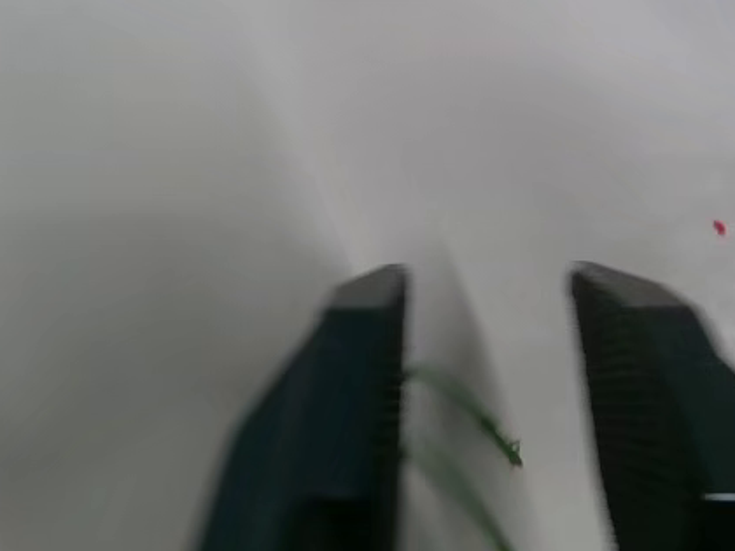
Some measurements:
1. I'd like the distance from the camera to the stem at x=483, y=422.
Close to 0.12 m.
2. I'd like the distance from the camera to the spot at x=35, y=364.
Close to 0.09 m.
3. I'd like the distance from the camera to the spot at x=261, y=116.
Close to 0.13 m.
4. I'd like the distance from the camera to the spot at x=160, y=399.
Close to 0.10 m.
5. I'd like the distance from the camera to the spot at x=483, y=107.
Close to 0.16 m.
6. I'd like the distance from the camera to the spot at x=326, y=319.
Close to 0.09 m.
